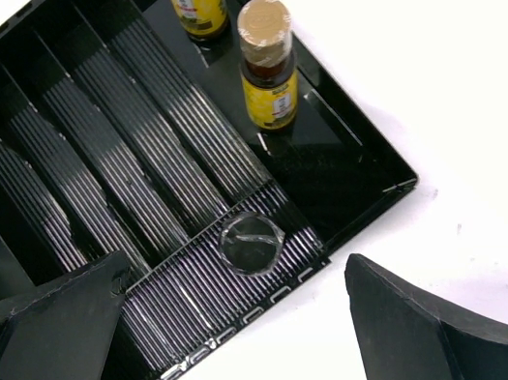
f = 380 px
**Question:** The gripper must shift which way to line up with the small bottle at (265, 22), left or right?
**Answer:** right

**Question:** How far ahead of your fingertips is the small bottle at (265, 22), counting only the way the gripper faces? No need to be exact.
**Answer:** 124 millimetres

